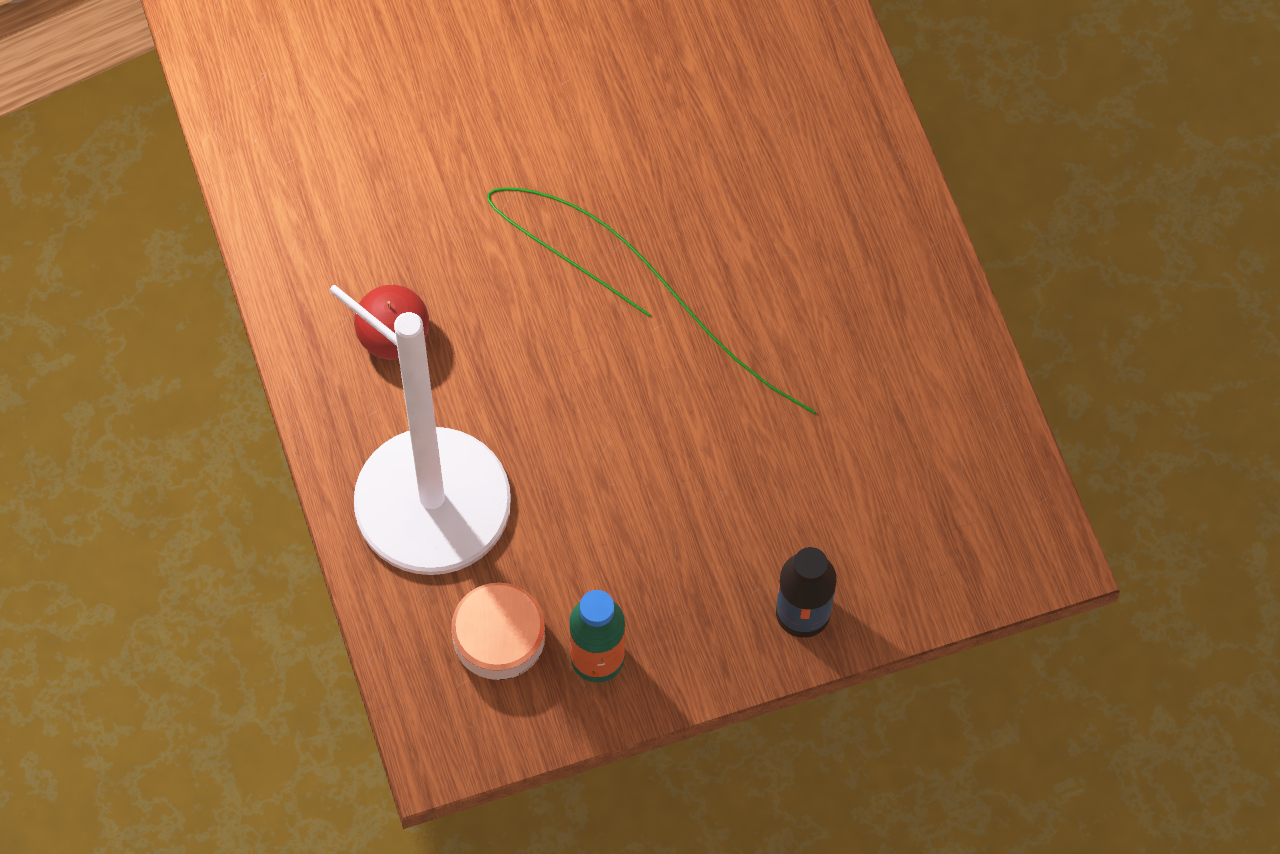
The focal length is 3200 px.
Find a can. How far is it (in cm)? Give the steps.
Pixel: (498, 631)
Edge pixels: (498, 583), (498, 679)
Size in the image = 679 − 583 = 96 px
Real size ≈ 8.9 cm
Depth = focal length × real size ÷ size in the image = 3200 × 8.9 ÷ 96 = 296.7 cm
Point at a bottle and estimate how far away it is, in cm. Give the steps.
Pixel: (597, 637)
Edge pixels: (570, 636), (624, 636)
Size in the image = 624 − 570 = 54 px
Real size ≈ 4.8 cm
Depth = focal length × real size ÷ size in the image = 3200 × 4.8 ÷ 54 = 284.4 cm
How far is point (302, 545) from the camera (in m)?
3.697
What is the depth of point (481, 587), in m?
2.927
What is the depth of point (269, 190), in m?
3.129
